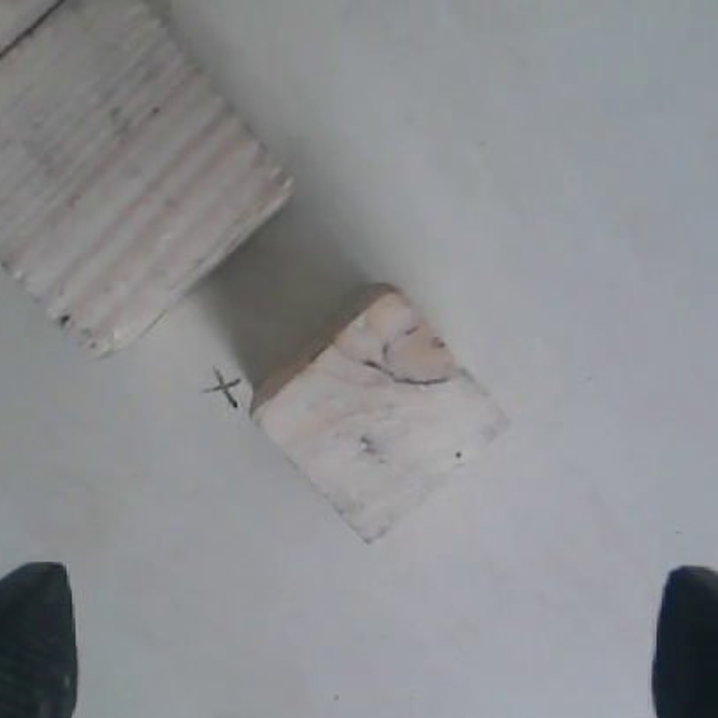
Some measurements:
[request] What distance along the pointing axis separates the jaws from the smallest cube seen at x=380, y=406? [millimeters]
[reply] roughly 62 mm
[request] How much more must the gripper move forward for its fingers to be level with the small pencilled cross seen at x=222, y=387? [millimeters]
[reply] roughly 95 mm
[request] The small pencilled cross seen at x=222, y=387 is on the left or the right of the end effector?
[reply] left
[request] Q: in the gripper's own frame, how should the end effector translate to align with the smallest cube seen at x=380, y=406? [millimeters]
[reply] right 4 mm, up 7 mm
